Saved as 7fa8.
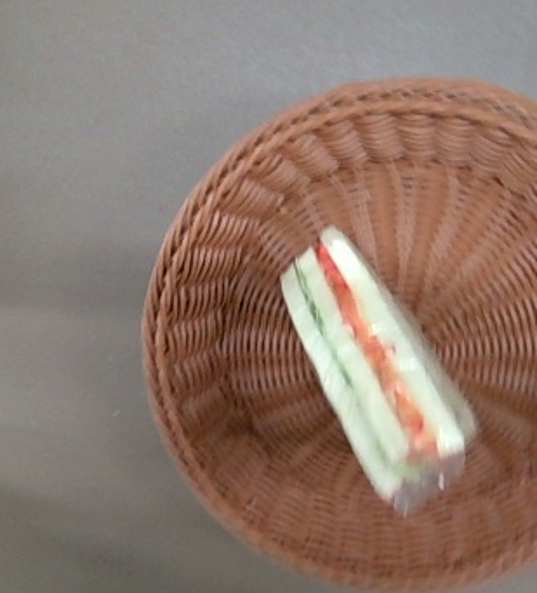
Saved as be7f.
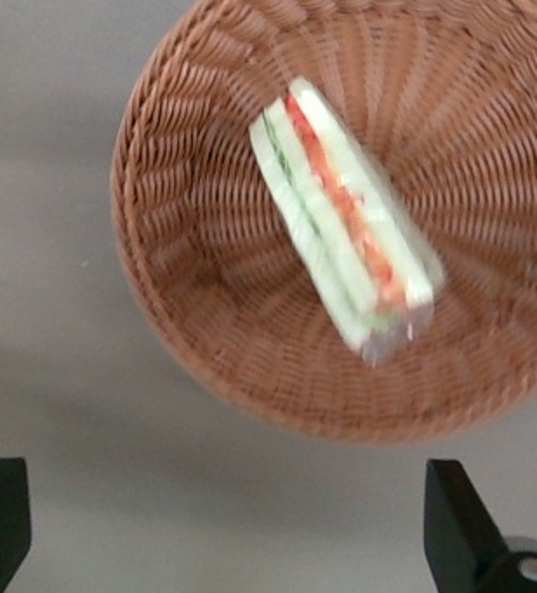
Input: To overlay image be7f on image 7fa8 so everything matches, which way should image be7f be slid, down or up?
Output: down
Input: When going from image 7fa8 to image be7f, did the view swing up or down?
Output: down
